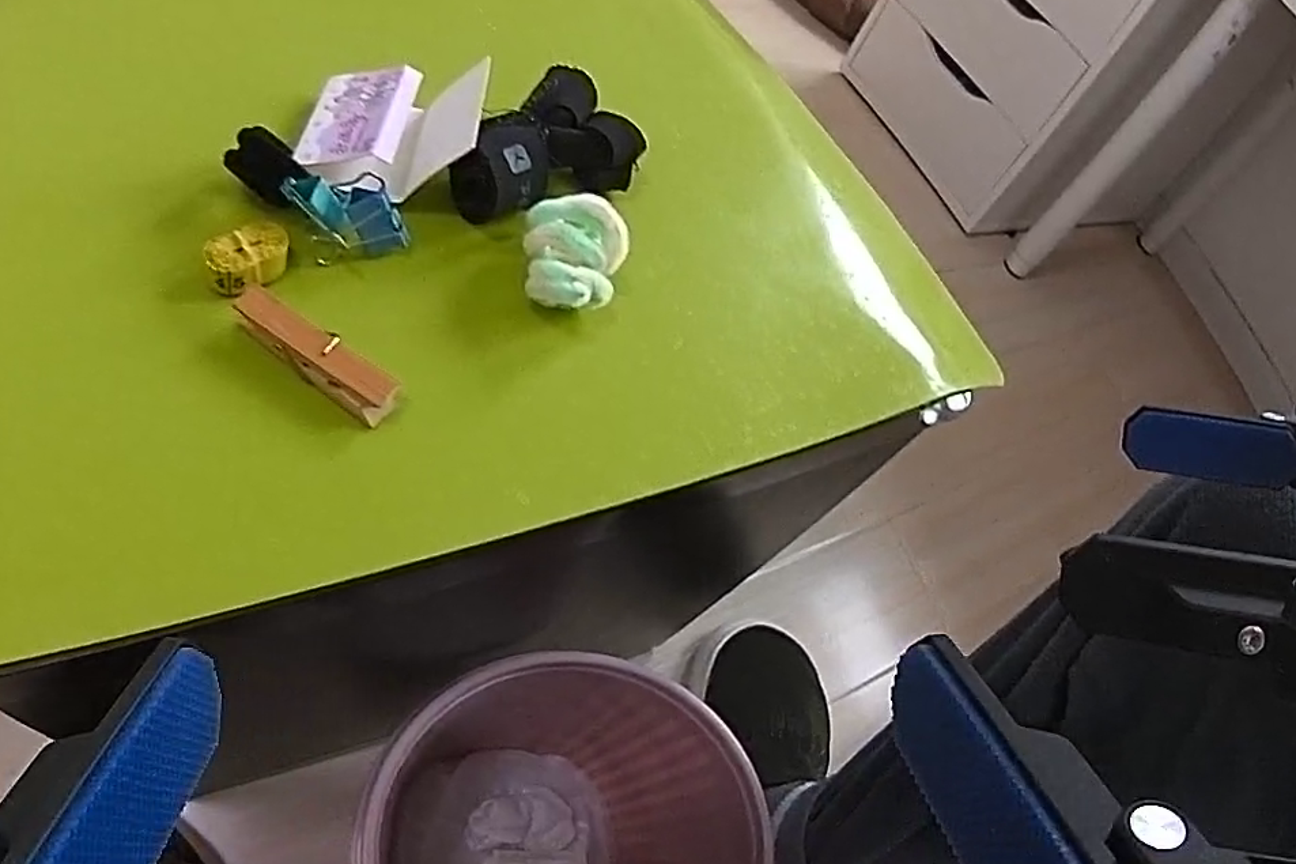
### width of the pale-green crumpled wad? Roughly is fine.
0.04m

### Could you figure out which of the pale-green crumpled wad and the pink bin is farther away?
The pink bin

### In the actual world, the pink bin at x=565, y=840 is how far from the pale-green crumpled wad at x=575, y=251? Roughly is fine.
0.42m

